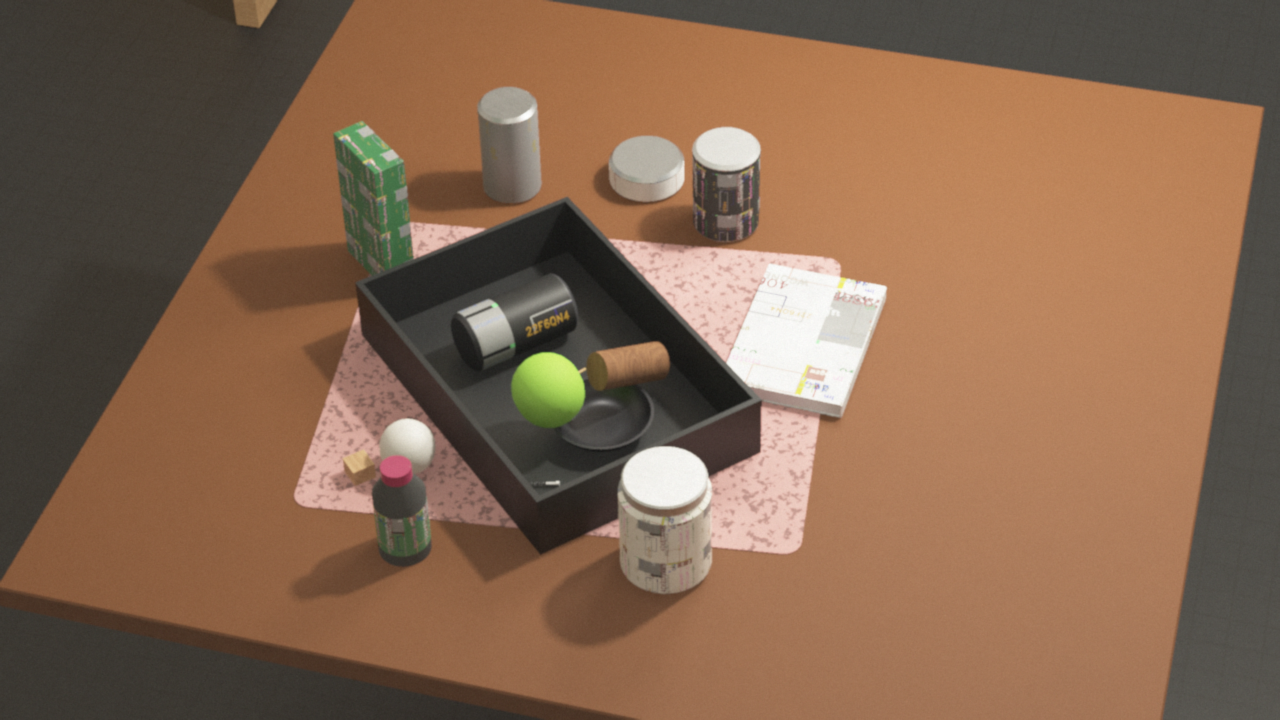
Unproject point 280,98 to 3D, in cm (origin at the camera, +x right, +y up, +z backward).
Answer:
(-56.7, 41.3, -408.9)

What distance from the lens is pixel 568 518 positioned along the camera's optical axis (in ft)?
8.305

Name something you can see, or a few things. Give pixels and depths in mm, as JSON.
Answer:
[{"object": "box", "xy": [373, 199], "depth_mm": 2747}, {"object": "bowl", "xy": [609, 418], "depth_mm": 2669}]

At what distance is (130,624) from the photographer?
2505 mm

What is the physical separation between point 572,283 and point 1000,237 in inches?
18.88

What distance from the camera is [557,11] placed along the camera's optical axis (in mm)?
3207

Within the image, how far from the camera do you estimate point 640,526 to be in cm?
243.9

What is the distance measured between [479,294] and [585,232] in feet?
0.441

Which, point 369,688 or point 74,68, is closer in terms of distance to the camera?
point 369,688

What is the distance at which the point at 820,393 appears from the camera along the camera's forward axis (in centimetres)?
267.4

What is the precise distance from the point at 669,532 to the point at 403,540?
0.877 feet

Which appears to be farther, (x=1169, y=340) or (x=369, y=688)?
(x=369, y=688)

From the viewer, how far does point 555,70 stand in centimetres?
311.8

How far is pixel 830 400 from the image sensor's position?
8.747ft

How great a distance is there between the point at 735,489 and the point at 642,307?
253 mm

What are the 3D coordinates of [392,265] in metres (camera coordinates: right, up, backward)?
(-0.268, 0.102, -2.808)

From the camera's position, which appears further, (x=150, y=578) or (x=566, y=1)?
(x=566, y=1)

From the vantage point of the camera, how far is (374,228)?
9.123ft
